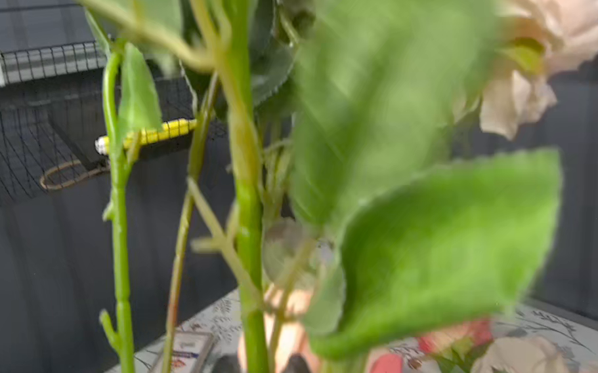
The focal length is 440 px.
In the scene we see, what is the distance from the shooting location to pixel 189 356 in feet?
1.835

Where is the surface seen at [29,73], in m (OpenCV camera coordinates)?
(-0.307, -0.120, 0.466)

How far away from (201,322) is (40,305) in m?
0.212

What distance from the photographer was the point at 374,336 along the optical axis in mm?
88

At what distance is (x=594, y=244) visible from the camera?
596mm

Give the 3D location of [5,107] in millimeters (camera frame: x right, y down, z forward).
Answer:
(-331, -84, 463)

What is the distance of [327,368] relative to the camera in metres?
0.103

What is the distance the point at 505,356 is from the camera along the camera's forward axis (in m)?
0.469

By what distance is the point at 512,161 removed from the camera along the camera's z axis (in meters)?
0.078

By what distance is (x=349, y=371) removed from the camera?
10.9cm

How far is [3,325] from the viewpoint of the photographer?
1.739ft

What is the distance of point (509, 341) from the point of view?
0.474 meters

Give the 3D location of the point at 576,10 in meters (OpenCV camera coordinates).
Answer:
(0.081, -0.049, 0.133)
